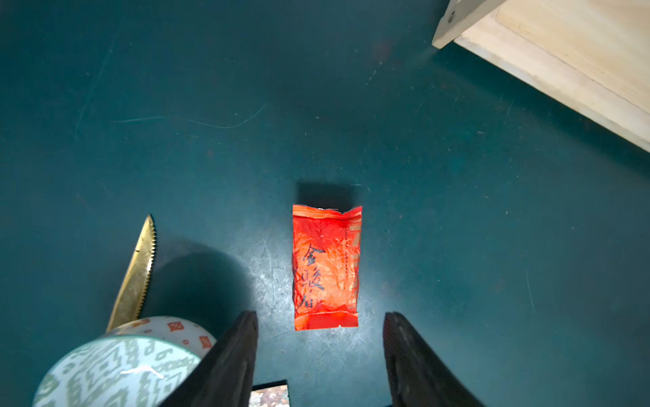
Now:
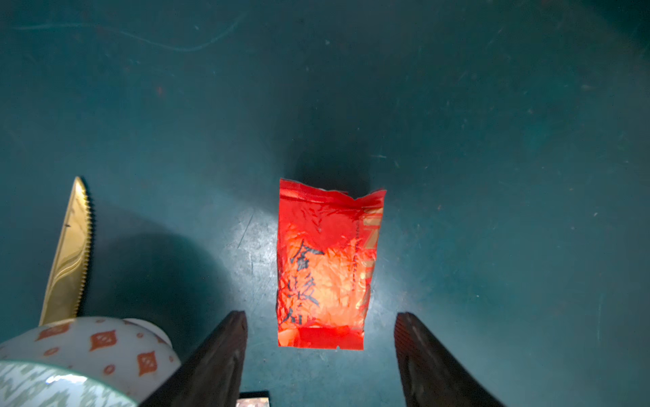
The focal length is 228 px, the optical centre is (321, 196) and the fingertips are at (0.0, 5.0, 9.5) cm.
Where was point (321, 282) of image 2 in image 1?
[324, 273]
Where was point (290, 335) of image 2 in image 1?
[304, 320]
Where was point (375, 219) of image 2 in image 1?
[357, 226]
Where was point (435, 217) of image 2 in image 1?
[400, 223]
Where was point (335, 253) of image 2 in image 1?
[332, 250]
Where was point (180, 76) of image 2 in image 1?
[224, 143]
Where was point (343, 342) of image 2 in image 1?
[343, 322]
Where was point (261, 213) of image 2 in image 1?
[278, 231]
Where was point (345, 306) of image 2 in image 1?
[342, 289]
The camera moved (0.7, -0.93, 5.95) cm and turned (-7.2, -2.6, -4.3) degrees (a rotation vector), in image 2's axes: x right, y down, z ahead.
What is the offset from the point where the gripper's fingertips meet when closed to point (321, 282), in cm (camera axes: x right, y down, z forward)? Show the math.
Same point in image 1: (324, 273)
Lens distortion: small
Corrected for the turn = (324, 273) rotated by (7.2, 2.6, 4.3) degrees = (330, 243)
Shift in y = 243 - 282 = -39 px
Pixels from centre = 243 - 196 = 47 px
Depth = (focal length × move down - pixels from centre × move ahead) / shift = (228 × (-0.93) - 47 × 5.95) / (-39) = (-212.04 - 279.65) / (-39) = -491.69 / (-39) = 12.6 cm
Right of the camera ≈ 0.0 cm
Down from the camera ≈ 4.5 cm
From the fingertips = (right, down, depth) - fingertips = (0.0, 4.5, 12.6) - (0.0, 5.0, 9.5) = (0.0, -0.5, 3.1) cm
Between the fingers? no
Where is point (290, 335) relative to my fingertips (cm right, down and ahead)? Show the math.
Same point in image 1: (304, 320)
Lens distortion: small
Corrected for the turn = (304, 320) rotated by (7.2, 2.6, 4.3) degrees = (307, 284)
Shift in y = 284 - 335 = -51 px
Pixels from centre = 284 - 196 = 88 px
Depth = (focal length × move down - pixels from centre × move ahead) / shift = (228 × (-0.93) - 88 × 5.95) / (-51) = (-212.04 - 523.6) / (-51) = -735.64 / (-51) = 14.4 cm
Right of the camera ≈ -1.9 cm
Down from the camera ≈ 8.2 cm
From the fingertips = (right, down, depth) - fingertips = (-1.9, 8.2, 14.4) - (0.0, 5.0, 9.5) = (-1.9, 3.2, 4.9) cm
Between the fingers? no
